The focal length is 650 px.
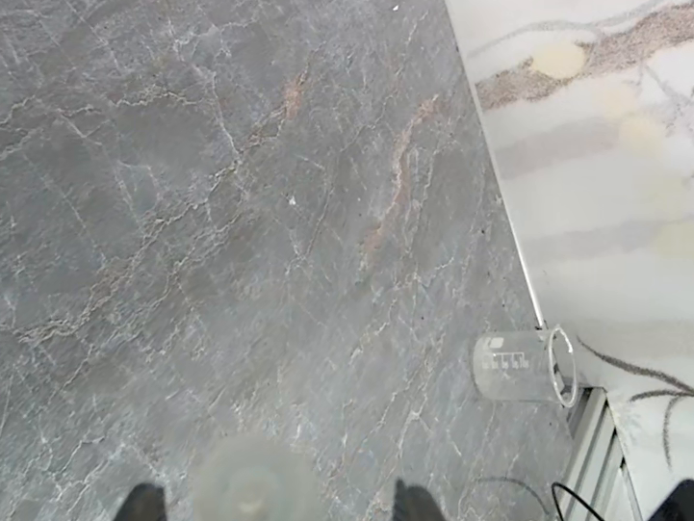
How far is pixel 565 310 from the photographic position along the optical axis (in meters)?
0.703

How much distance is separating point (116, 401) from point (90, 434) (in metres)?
0.015

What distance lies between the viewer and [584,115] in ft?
2.026

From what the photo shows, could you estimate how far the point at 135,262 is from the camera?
259 millimetres

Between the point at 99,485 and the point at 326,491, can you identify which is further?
the point at 326,491

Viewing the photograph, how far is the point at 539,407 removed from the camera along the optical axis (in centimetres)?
58.3

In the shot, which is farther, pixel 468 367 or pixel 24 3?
pixel 468 367

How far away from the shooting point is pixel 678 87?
57.2cm

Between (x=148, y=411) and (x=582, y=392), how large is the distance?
1.778ft

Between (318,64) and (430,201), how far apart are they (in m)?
0.140

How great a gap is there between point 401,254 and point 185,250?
0.608 ft

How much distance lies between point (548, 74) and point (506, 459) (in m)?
0.324

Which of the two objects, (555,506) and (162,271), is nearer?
(162,271)

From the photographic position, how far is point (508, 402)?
0.532 metres

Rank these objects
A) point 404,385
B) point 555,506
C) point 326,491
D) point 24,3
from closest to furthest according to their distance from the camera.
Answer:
point 24,3
point 326,491
point 404,385
point 555,506

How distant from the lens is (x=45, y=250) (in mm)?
227

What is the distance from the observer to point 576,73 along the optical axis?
1.986 feet

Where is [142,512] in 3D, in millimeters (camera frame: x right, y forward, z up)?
(-27, 87, -30)

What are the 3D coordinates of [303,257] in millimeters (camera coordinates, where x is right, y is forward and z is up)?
(-24, 349, 3)

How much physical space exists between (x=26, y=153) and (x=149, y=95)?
65 millimetres

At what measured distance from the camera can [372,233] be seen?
1.333ft

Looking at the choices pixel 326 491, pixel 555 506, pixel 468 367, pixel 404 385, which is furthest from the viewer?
pixel 555 506

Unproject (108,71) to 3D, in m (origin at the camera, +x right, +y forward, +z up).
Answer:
(-0.101, 0.254, 0.074)
